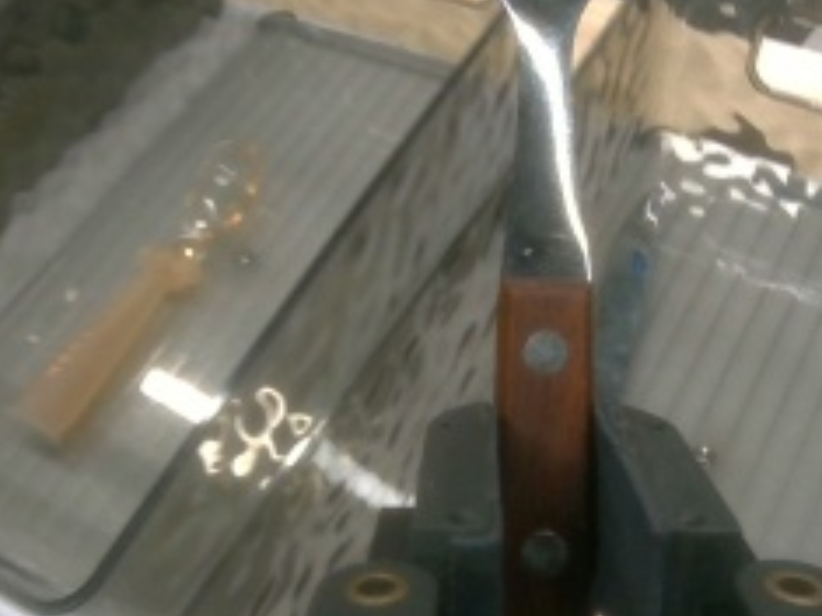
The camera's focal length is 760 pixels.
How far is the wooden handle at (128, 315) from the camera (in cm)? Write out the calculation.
Physical span ≈ 8.3 cm
Edges: (34, 429), (184, 249)
Apparent span = sqrt((184 - 34)^2 + (429 - 249)^2) = 234 px
Distance from the camera = focal length * physical span / apparent span = 760 * 8.3 / 234 = 27.0 cm
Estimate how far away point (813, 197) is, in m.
0.280
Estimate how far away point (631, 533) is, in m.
0.077
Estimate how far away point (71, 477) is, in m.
0.250
